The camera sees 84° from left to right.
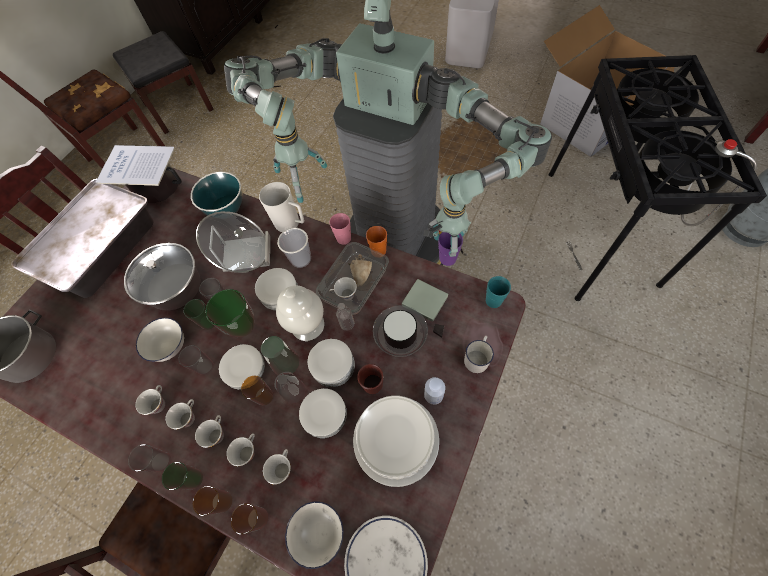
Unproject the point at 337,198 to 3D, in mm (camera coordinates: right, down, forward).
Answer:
(-297, -572, 2736)

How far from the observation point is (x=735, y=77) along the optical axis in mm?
3036

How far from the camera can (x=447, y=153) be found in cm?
286.0

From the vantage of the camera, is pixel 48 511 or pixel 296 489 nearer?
pixel 296 489

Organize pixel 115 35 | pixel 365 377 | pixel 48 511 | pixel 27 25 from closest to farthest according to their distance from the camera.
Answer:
pixel 365 377
pixel 48 511
pixel 27 25
pixel 115 35

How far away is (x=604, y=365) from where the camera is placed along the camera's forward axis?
2134 millimetres

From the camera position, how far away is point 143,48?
291.0cm

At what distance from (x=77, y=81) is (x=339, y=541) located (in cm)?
309.1

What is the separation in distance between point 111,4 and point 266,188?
101.46 inches

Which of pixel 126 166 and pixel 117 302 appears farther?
pixel 126 166

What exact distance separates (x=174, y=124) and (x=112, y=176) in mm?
1714

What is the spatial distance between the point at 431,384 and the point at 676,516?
142.1 cm

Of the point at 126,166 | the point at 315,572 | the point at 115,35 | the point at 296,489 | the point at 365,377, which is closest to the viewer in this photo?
the point at 315,572

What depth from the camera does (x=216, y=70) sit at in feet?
11.240

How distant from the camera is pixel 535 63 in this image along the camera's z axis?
3.235 metres

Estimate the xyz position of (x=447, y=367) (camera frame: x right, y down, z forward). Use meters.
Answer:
(0.207, 0.260, 1.399)

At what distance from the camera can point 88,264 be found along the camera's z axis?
1.540 meters

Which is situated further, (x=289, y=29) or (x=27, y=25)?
(x=289, y=29)

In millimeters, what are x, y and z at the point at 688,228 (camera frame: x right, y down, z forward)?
(1760, -344, 2477)

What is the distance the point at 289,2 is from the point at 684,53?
3244 mm

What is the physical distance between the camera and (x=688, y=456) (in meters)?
1.920

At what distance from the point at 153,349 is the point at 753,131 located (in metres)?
3.536

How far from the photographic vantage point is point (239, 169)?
2.905 m
